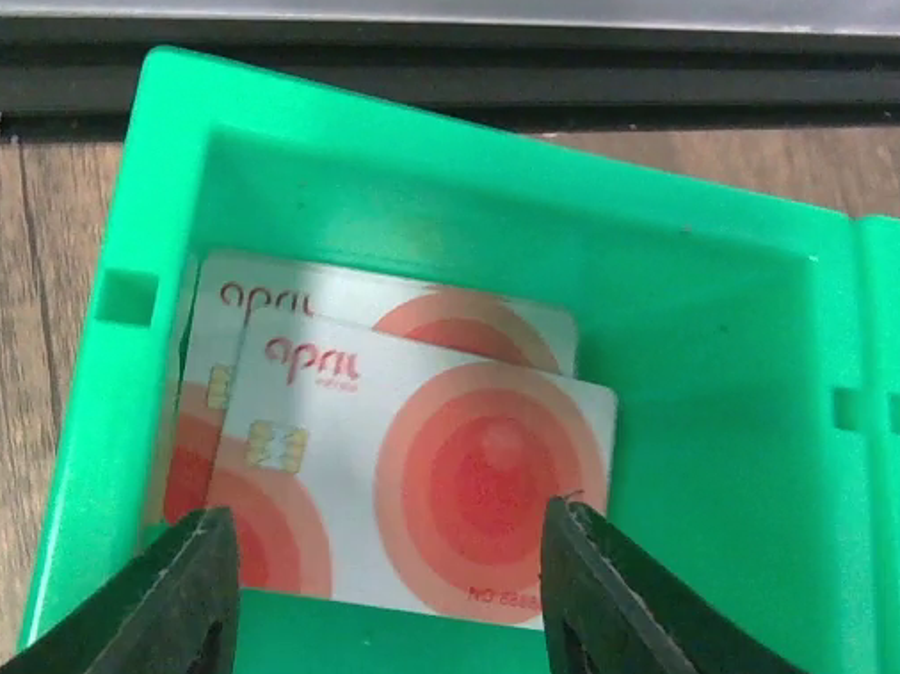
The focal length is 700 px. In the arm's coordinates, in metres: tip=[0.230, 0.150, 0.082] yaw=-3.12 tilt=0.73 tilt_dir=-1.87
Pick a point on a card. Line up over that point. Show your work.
Card: at (388, 473)
Spot straight below the gripper: (323, 524)
Error right in the picture: about 0.013 m
Error up in the picture: about 0.010 m
Picture right, in the arm's axes = (cos(yaw), sin(yaw)) = (cos(-3.12), sin(-3.12)) = (-1.000, -0.022)
Picture up, in the arm's axes = (-sin(yaw), cos(yaw)) = (0.022, -1.000)
Move = error right * picture right + error up * picture up = 0.013 * (-1.000, -0.022) + 0.010 * (0.022, -1.000) = (-0.013, -0.010) m
New position = tip + move = (0.230, 0.150) + (-0.013, -0.010) = (0.217, 0.140) m
Distance to move = sqrt((-0.013)^2 + (-0.010)^2) = 0.016 m
Lined up before moving (within 0.02 m)? 0.016 < 0.02, so yes
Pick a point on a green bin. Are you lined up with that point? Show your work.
Green bin: at (763, 333)
Spot straight below the gripper: (323, 524)
Error right in the picture: about 0.072 m
Error up in the picture: about 0.033 m
Picture right, in the arm's axes = (cos(yaw), sin(yaw)) = (cos(-3.12), sin(-3.12)) = (-1.000, -0.022)
Picture up, in the arm's axes = (-sin(yaw), cos(yaw)) = (0.022, -1.000)
Move = error right * picture right + error up * picture up = 0.072 * (-1.000, -0.022) + 0.033 * (0.022, -1.000) = (-0.071, -0.035) m
New position = tip + move = (0.230, 0.150) + (-0.071, -0.035) = (0.159, 0.115) m
Distance to move = sqrt((-0.071)^2 + (-0.035)^2) = 0.079 m
Lined up (within 0.02 m)? 0.079 >= 0.02, so no
